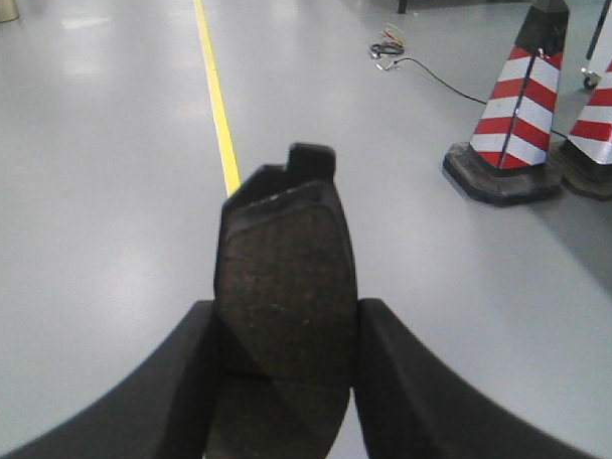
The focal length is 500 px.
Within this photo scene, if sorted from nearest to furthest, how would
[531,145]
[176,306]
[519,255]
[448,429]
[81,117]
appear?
[448,429]
[176,306]
[519,255]
[531,145]
[81,117]

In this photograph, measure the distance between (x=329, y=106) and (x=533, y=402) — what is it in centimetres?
156.9

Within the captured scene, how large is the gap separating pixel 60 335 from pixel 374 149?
52.72 inches

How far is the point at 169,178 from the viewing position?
187.1 cm

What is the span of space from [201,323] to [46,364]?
52.62 inches

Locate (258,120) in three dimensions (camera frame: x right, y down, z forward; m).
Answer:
(-0.218, -0.498, 2.232)

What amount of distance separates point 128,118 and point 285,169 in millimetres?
2300

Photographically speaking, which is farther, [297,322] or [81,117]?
[81,117]

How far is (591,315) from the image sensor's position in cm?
140.5

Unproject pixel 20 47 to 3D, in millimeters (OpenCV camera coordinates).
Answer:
(-1725, -1099, 2918)

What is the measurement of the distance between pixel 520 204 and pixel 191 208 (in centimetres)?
115.5

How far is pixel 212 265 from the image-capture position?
1.518 meters

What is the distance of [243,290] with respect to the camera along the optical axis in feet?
0.412

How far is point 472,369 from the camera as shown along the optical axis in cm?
126.7

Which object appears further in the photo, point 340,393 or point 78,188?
point 78,188

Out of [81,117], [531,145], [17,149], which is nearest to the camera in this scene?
[531,145]

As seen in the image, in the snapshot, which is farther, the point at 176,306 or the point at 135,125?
the point at 135,125

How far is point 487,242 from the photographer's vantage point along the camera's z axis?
1.627m

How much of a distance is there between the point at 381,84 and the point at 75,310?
1.832m

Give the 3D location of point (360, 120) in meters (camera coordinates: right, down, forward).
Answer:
(0.249, -0.497, 2.244)

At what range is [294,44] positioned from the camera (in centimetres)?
294.7

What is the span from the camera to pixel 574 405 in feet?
3.940

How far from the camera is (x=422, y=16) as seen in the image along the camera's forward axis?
3329mm
